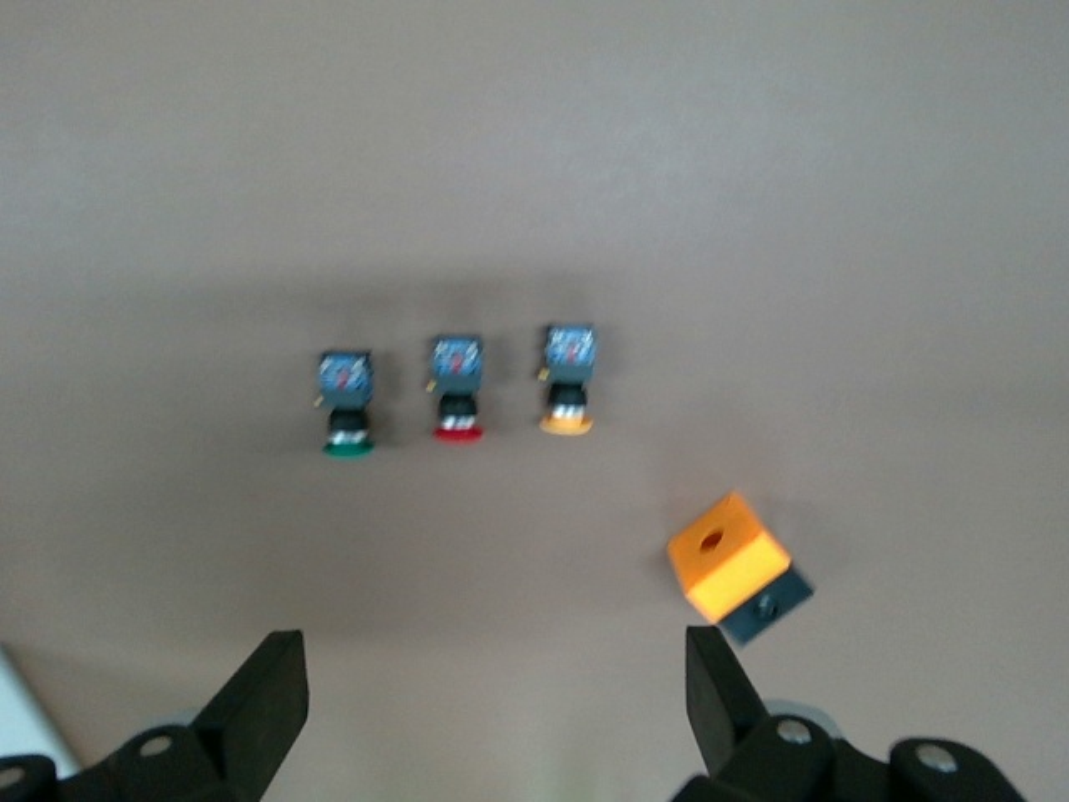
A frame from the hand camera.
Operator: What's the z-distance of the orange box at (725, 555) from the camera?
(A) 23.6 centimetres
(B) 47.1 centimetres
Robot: (B) 47.1 centimetres
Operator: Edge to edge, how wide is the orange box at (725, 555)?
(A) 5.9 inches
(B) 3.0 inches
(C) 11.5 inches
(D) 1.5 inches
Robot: (B) 3.0 inches
